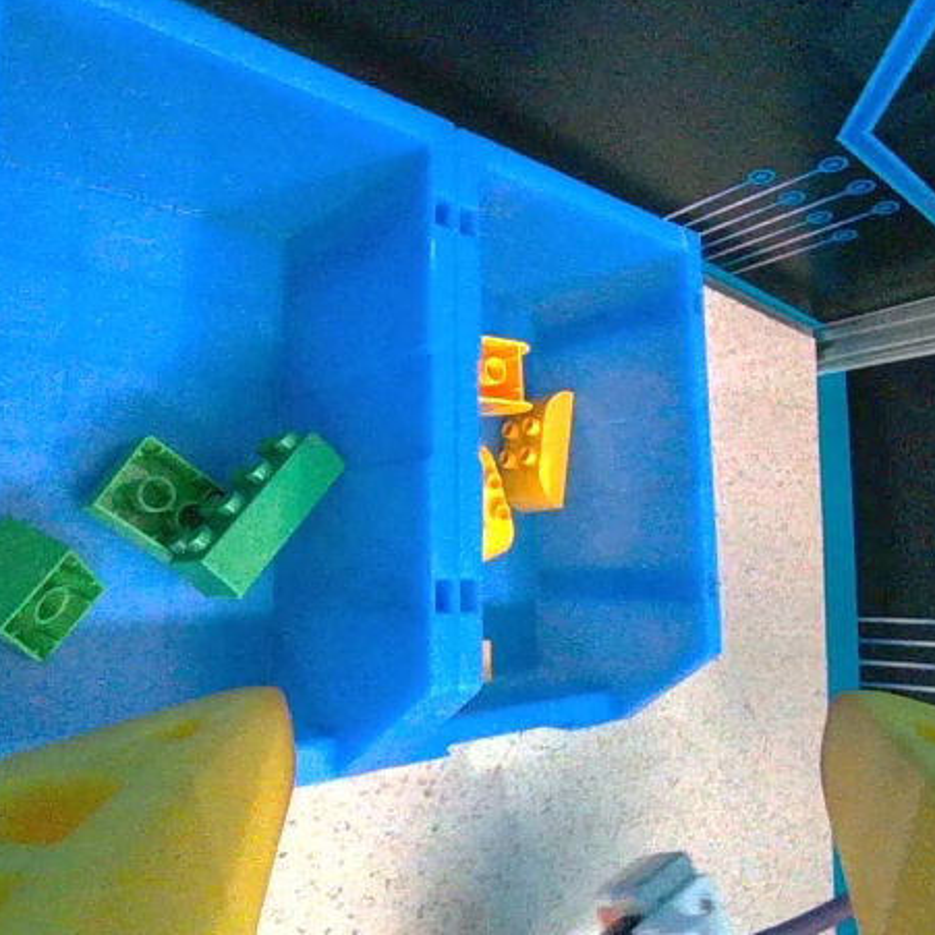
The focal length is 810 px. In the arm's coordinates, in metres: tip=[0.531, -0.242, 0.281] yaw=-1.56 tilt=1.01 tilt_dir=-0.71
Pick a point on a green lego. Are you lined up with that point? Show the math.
Green lego: at (19, 583)
Going straight down, the gripper lands at: (16, 651)
Offset right in the image ≈ -0.005 m
Offset up in the image ≈ 0.022 m
Image right, in the arm's axes = (cos(yaw), sin(yaw)) = (cos(-1.56), sin(-1.56)) = (0.011, -1.000)
Image up, in the arm's axes = (-sin(yaw), cos(yaw)) = (1.000, 0.011)
Move = offset right × image right + offset up × image up = -0.005 × (0.011, -1.000) + 0.022 × (1.000, 0.011) = (0.022, 0.005) m
Goal = tip + move = (0.531, -0.242) + (0.022, 0.005) = (0.553, -0.237) m
Length of the move = √(0.022² + 0.005²) = 0.023 m
Lined up (within 0.02 m)? 0.023 ≥ 0.02, so no
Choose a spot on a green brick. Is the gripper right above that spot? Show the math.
Green brick: at (249, 525)
Going straight down, the gripper lands at: (16, 651)
Offset right in the image ≈ 0.056 m
Offset up in the image ≈ 0.043 m
Image right, in the arm's axes = (cos(yaw), sin(yaw)) = (cos(-1.56), sin(-1.56)) = (0.011, -1.000)
Image up, in the arm's axes = (-sin(yaw), cos(yaw)) = (1.000, 0.011)
Move = offset right × image right + offset up × image up = 0.056 × (0.011, -1.000) + 0.043 × (1.000, 0.011) = (0.044, -0.056) m
Goal = tip + move = (0.531, -0.242) + (0.044, -0.056) = (0.575, -0.298) m
Length of the move = √(0.044² + (-0.056)²) = 0.071 m
Lined up (within 0.02 m)? 0.071 ≥ 0.02, so no
